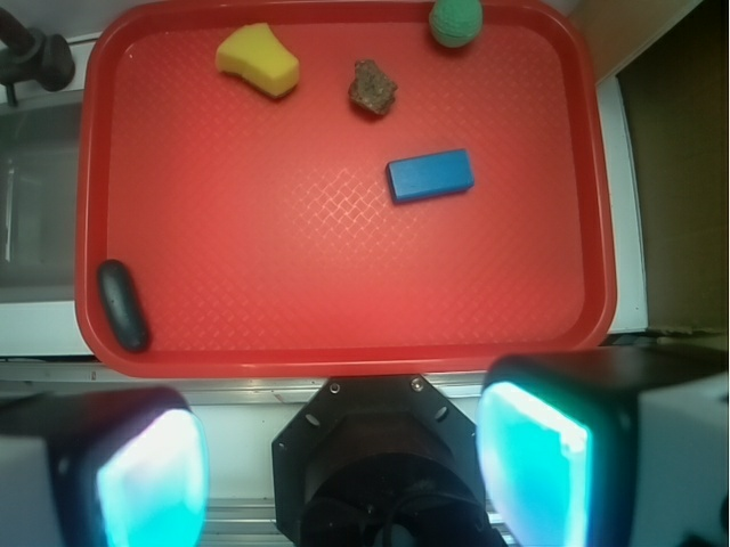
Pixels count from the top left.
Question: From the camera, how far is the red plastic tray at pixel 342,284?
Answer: About 28.9 cm from the camera.

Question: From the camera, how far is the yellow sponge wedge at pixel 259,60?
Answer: About 28.0 cm from the camera.

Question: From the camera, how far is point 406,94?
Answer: About 29.9 cm from the camera.

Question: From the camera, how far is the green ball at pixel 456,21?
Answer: About 27.3 cm from the camera.

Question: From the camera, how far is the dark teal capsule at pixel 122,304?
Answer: About 26.8 cm from the camera.

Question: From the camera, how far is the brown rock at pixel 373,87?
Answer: About 28.1 cm from the camera.

